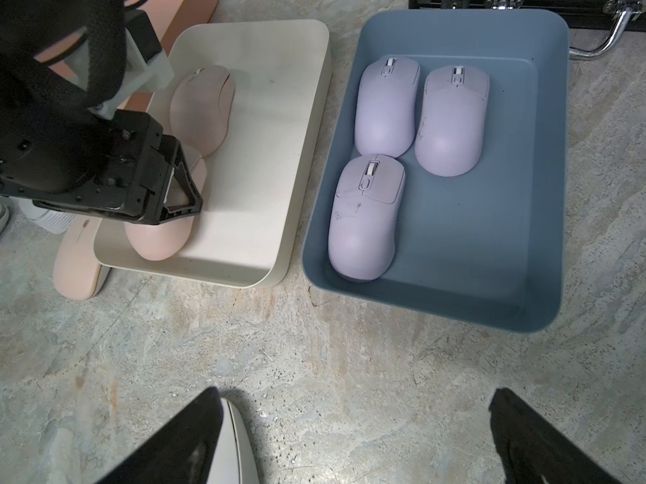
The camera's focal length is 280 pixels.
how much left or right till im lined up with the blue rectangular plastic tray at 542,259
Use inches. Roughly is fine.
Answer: right 6 inches
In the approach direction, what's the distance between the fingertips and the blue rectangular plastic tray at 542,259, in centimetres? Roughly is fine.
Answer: approx. 13 centimetres
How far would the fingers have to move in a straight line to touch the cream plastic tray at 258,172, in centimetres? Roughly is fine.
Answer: approx. 26 centimetres
